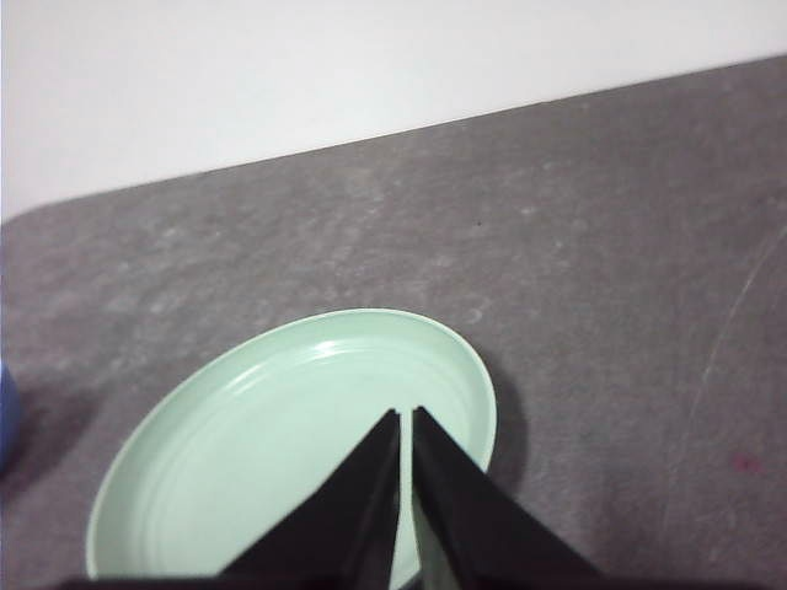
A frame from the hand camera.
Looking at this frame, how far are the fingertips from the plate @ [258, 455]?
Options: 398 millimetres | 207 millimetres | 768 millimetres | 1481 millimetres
207 millimetres
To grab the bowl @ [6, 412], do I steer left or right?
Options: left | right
left
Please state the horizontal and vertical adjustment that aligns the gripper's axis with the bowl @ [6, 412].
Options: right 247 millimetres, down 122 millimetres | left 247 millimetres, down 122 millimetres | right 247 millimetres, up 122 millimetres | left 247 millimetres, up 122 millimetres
left 247 millimetres, down 122 millimetres
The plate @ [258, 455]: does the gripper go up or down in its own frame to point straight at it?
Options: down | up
down
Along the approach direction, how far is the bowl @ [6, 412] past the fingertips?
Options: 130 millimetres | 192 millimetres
192 millimetres
